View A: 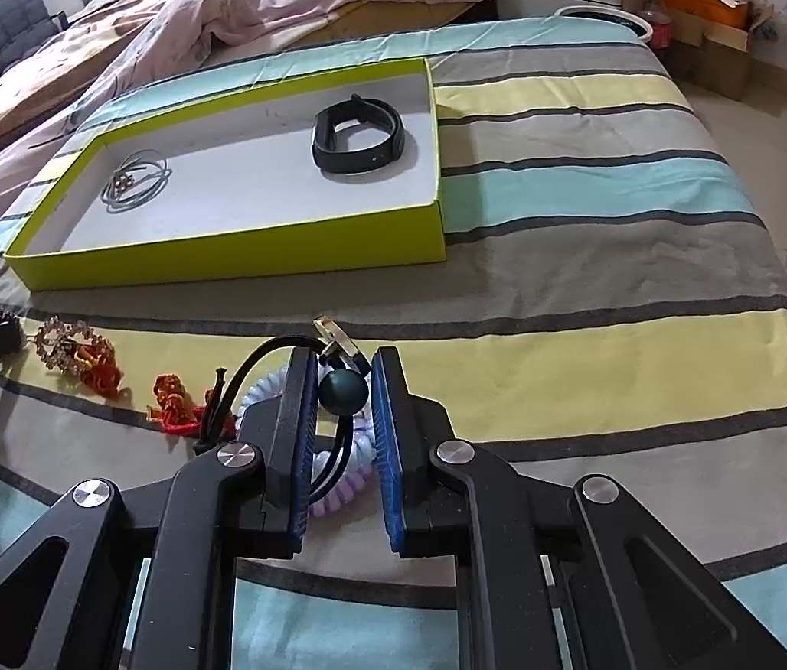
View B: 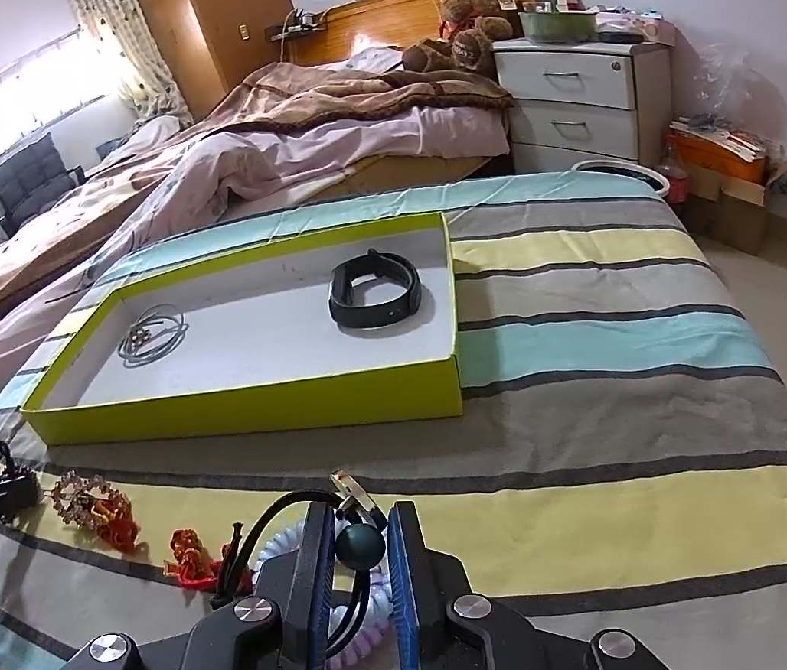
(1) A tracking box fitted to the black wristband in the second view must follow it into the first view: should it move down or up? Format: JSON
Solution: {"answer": "up"}
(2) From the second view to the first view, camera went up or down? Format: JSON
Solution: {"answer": "down"}
